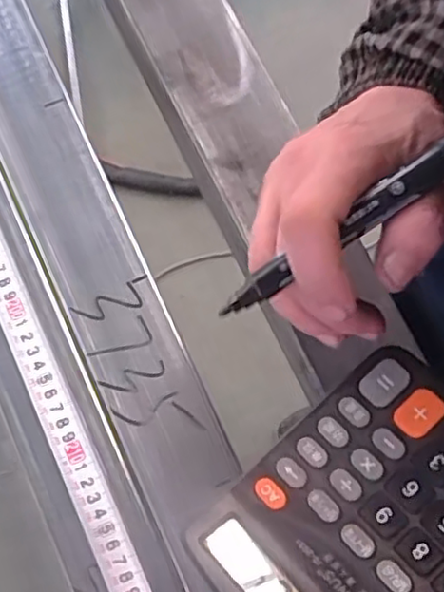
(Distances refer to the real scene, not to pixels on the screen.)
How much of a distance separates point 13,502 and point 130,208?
2.068 feet

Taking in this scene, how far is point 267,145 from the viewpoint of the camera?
0.520 m

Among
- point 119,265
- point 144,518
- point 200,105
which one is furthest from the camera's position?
point 200,105

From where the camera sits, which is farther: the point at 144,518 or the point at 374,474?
the point at 144,518

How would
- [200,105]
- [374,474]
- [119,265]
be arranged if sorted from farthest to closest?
[200,105], [119,265], [374,474]

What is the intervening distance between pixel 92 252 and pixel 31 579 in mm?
988

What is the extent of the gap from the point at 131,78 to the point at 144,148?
0.156 m

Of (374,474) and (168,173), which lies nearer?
(374,474)

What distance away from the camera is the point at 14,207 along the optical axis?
0.437 m

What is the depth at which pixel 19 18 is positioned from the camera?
1.570 feet

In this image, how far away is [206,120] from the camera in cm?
52.9

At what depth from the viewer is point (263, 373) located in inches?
43.78

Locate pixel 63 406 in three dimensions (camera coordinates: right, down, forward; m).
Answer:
(-0.098, 0.069, 0.393)

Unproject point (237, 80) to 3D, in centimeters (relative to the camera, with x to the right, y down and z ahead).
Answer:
(1.1, -16.5, 53.9)

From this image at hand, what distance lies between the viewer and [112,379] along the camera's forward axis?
397 mm

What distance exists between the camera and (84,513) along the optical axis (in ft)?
1.218

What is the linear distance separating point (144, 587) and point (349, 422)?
0.521ft

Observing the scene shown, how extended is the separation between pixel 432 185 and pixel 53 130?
0.274 m

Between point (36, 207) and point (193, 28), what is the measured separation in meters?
0.215

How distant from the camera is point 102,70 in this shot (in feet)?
4.817

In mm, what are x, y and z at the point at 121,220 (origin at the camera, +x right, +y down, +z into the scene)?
(-66, -47, 433)

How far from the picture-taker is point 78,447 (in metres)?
0.385
